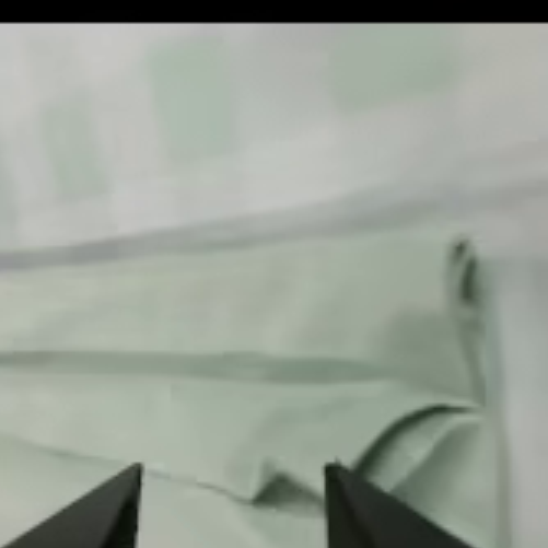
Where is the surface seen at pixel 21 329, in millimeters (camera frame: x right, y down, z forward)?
(-146, 32, 426)

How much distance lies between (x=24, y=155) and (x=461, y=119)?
24.7 cm

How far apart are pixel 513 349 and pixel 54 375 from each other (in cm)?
26.6

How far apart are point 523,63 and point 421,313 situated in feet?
0.261

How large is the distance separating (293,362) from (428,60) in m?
0.118

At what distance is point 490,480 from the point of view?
9.64 inches

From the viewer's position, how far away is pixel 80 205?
36.7 centimetres

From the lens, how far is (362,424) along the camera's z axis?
0.267 meters

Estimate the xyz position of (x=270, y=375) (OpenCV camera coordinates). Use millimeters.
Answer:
(-1, 41, 298)

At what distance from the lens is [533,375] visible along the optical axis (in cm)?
23.0

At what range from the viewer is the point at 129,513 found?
0.166 meters

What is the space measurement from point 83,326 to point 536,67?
0.255 meters

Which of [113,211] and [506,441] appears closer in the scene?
[506,441]

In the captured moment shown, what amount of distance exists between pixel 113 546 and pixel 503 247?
0.141 metres

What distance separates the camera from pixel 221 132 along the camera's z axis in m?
0.291

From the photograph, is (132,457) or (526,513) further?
(132,457)

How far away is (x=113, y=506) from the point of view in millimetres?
157

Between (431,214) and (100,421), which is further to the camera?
(100,421)

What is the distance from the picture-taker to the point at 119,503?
15.9 centimetres

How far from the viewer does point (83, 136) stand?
35.1 centimetres

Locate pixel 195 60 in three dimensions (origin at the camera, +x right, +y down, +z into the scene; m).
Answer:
(-0.030, -0.080, 0.291)
